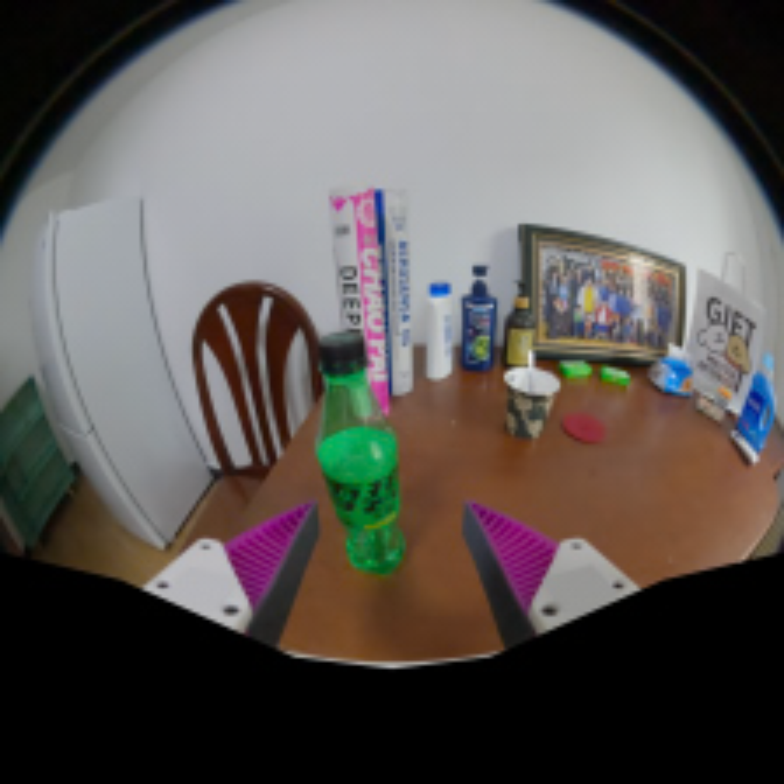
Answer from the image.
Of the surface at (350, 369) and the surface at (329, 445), the surface at (329, 445) is lower.
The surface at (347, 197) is 38 centimetres above the table.
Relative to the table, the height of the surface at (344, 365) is 24 centimetres.
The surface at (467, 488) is 0 centimetres above the table.
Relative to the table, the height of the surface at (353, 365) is 23 centimetres.
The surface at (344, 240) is 31 centimetres above the table.
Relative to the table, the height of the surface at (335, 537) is 0 centimetres.
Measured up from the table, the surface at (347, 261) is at 28 centimetres.
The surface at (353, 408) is 21 centimetres above the table.
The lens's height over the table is 31 centimetres.
